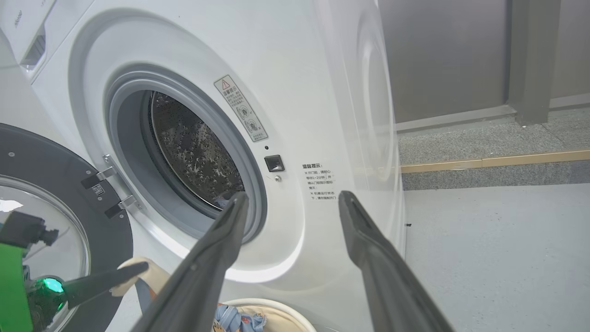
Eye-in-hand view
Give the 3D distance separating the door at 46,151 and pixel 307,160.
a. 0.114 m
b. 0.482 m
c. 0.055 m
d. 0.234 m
b.

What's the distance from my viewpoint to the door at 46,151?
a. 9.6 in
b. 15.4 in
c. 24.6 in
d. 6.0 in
b.

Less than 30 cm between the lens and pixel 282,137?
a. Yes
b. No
a.

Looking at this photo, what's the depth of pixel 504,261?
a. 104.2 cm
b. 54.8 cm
b.

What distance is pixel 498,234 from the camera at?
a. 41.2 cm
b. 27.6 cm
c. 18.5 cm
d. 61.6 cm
d.

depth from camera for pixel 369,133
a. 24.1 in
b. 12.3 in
b.

